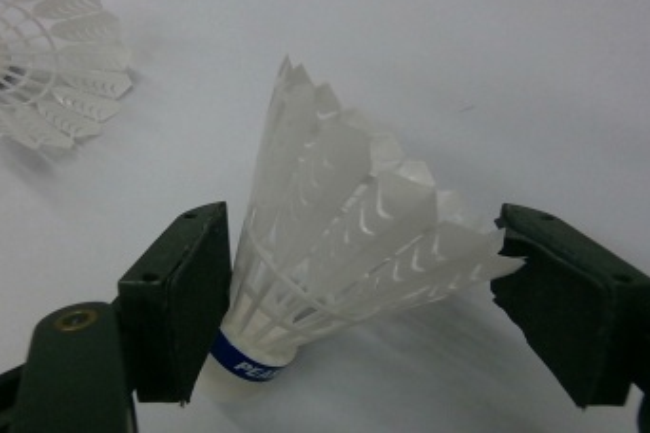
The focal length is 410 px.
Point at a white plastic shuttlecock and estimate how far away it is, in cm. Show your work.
Position in the image: (363, 244)
Endpoints: (244, 228), (467, 284)
Size in the image = √((467 - 244)² + (284 - 228)²) = 230 px
Real size ≈ 4.4 cm
Depth = focal length × real size / size in the image = 410 × 4.4 / 230 = 7.8 cm
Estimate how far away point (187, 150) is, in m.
0.15
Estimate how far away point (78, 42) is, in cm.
17.1
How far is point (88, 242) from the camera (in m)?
0.14
